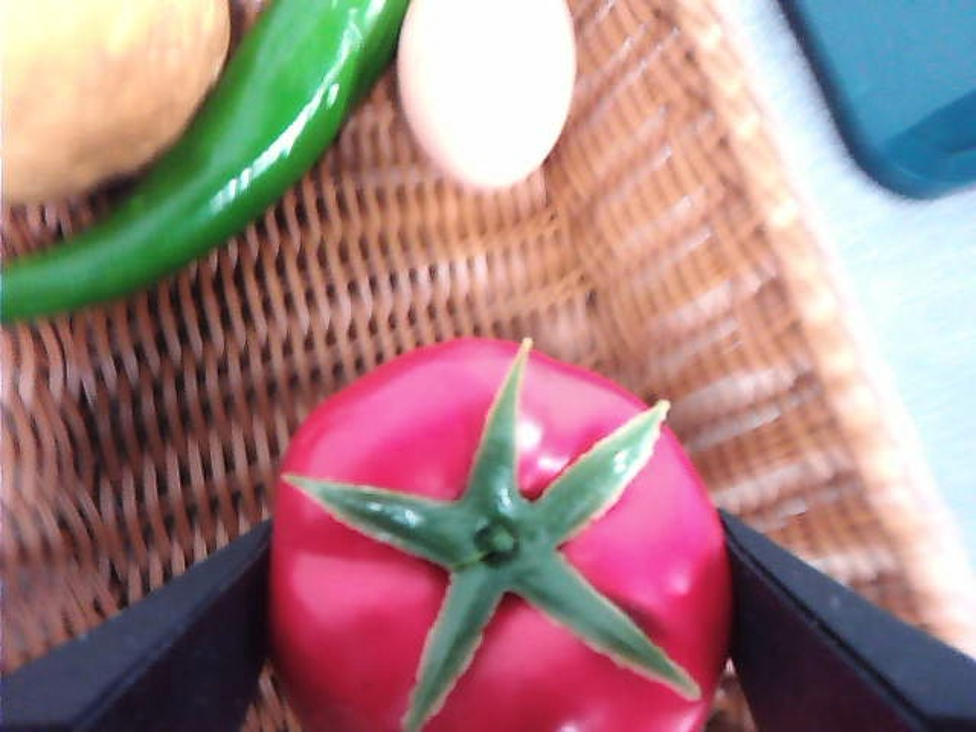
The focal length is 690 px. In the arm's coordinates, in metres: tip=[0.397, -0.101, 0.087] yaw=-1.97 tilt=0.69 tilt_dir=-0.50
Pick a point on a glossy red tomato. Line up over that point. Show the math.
Glossy red tomato: at (504, 549)
Where the gripper would land: (505, 533)
Error right in the picture ≈ -0.001 m
Error up in the picture ≈ -0.005 m
Picture right, in the arm's axes = (cos(yaw), sin(yaw)) = (cos(-1.97), sin(-1.97)) = (-0.389, -0.921)
Picture up, in the arm's axes = (-sin(yaw), cos(yaw)) = (0.921, -0.389)
Move = error right * picture right + error up * picture up = -0.001 * (-0.389, -0.921) + (-0.005) * (0.921, -0.389) = (-0.004, 0.003) m
Goal = tip + move = (0.397, -0.101) + (-0.004, 0.003) = (0.393, -0.098) m
Length of the move = sqrt((-0.004)^2 + 0.003^2) = 0.005 m
Lined up to begin with (within 0.02 m)? 0.005 < 0.02, so yes
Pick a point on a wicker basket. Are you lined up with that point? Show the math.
Wicker basket: at (459, 261)
Where the gripper would land: (505, 533)
Error right in the picture ≈ -0.008 m
Error up in the picture ≈ 0.077 m
Picture right, in the arm's axes = (cos(yaw), sin(yaw)) = (cos(-1.97), sin(-1.97)) = (-0.389, -0.921)
Picture up, in the arm's axes = (-sin(yaw), cos(yaw)) = (0.921, -0.389)
Move = error right * picture right + error up * picture up = -0.008 * (-0.389, -0.921) + 0.077 * (0.921, -0.389) = (0.074, -0.023) m
Goal = tip + move = (0.397, -0.101) + (0.074, -0.023) = (0.471, -0.124) m
Length of the move = sqrt(0.074^2 + (-0.023)^2) = 0.077 m
Lined up (within 0.02 m)? 0.077 >= 0.02, so no
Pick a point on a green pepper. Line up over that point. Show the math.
Green pepper: at (231, 153)
Where the gripper would land: (505, 533)
Error right in the picture ≈ -0.061 m
Error up in the picture ≈ 0.088 m
Picture right, in the arm's axes = (cos(yaw), sin(yaw)) = (cos(-1.97), sin(-1.97)) = (-0.389, -0.921)
Picture up, in the arm's axes = (-sin(yaw), cos(yaw)) = (0.921, -0.389)
Move = error right * picture right + error up * picture up = -0.061 * (-0.389, -0.921) + 0.088 * (0.921, -0.389) = (0.105, 0.022) m
Goal = tip + move = (0.397, -0.101) + (0.105, 0.022) = (0.502, -0.079) m
Length of the move = sqrt(0.105^2 + 0.022^2) = 0.107 m
Lined up to begin with (within 0.02 m)? 0.107 >= 0.02, so no
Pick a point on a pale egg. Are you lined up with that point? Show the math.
Pale egg: at (487, 77)
Where the gripper would land: (505, 533)
Error right in the picture ≈ -0.002 m
Error up in the picture ≈ 0.105 m
Picture right, in the arm's axes = (cos(yaw), sin(yaw)) = (cos(-1.97), sin(-1.97)) = (-0.389, -0.921)
Picture up, in the arm's axes = (-sin(yaw), cos(yaw)) = (0.921, -0.389)
Move = error right * picture right + error up * picture up = -0.002 * (-0.389, -0.921) + 0.105 * (0.921, -0.389) = (0.097, -0.039) m
Goal = tip + move = (0.397, -0.101) + (0.097, -0.039) = (0.494, -0.140) m
Length of the move = sqrt(0.097^2 + (-0.039)^2) = 0.105 m
Lined up (within 0.02 m)? 0.105 >= 0.02, so no
